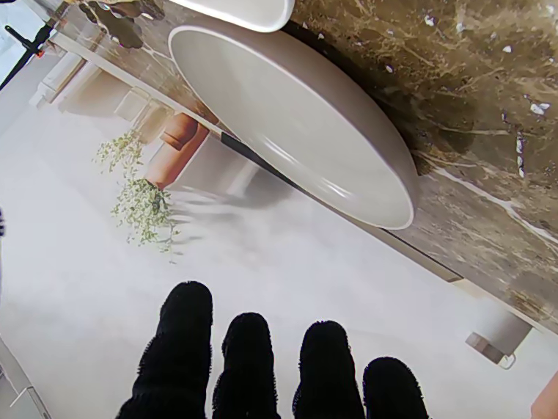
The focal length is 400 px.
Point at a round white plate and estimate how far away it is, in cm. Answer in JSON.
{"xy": [290, 104], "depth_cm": 34.3}
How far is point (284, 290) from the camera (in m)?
0.687
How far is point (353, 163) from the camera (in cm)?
34.2
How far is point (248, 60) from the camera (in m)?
0.316
